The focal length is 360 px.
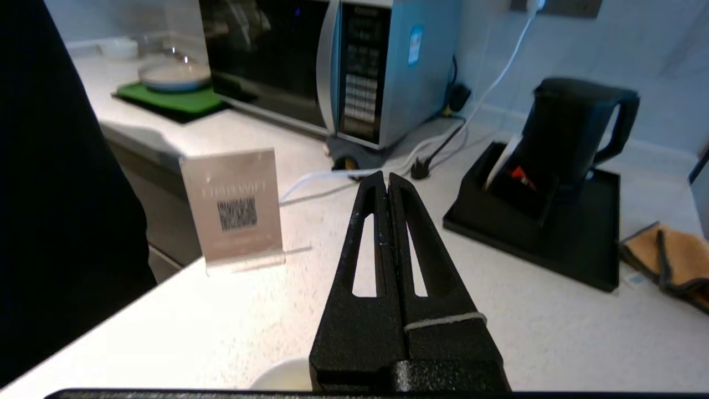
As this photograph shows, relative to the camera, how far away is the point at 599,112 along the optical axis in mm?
543

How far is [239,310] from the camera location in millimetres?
405

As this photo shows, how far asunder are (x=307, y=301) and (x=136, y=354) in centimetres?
18.0

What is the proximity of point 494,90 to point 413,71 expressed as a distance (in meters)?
0.288

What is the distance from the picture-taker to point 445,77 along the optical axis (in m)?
0.856

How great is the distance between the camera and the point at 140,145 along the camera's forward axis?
75.7cm

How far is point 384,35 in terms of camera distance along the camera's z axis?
578mm

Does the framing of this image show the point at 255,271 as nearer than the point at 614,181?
Yes

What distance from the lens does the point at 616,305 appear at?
45.2cm

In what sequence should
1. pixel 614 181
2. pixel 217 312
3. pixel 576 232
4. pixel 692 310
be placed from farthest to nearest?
pixel 614 181
pixel 576 232
pixel 692 310
pixel 217 312

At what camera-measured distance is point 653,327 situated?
16.87 inches

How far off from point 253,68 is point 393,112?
332mm

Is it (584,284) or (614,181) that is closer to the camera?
(584,284)

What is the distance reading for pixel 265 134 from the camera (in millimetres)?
797

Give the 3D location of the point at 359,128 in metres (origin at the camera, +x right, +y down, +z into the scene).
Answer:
(0.005, -0.147, 0.690)

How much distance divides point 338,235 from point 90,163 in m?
0.338

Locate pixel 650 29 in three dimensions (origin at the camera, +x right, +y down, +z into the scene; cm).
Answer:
(55.4, -33.3, 67.6)

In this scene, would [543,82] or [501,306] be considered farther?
[543,82]

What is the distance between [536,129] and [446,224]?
23.2 cm

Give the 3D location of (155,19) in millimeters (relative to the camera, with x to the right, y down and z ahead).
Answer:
(-796, -731, 1399)

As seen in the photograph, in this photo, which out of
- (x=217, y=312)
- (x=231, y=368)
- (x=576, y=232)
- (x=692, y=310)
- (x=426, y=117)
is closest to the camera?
(x=231, y=368)

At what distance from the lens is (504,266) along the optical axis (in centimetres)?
49.4

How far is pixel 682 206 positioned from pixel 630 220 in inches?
5.26
